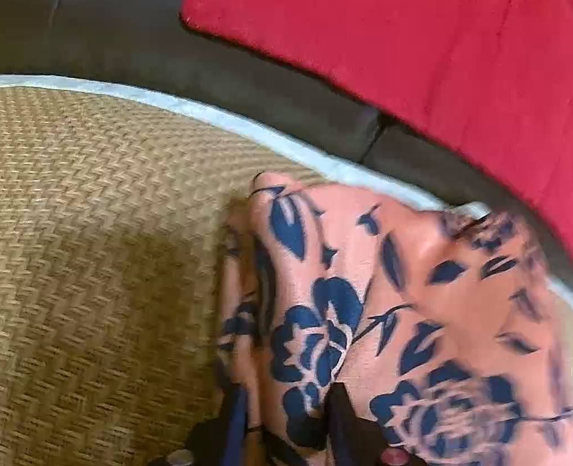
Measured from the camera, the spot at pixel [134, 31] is 24.7 centimetres away.
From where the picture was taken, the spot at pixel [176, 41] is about 26.0 centimetres away.
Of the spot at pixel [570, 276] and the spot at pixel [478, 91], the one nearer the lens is the spot at pixel [478, 91].
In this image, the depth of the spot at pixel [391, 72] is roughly 29.2 centimetres.
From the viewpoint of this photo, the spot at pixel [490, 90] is 30.6 centimetres away.
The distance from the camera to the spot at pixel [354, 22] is 26.9 centimetres.
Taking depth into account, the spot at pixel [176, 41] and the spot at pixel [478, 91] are 29.4 centimetres apart.
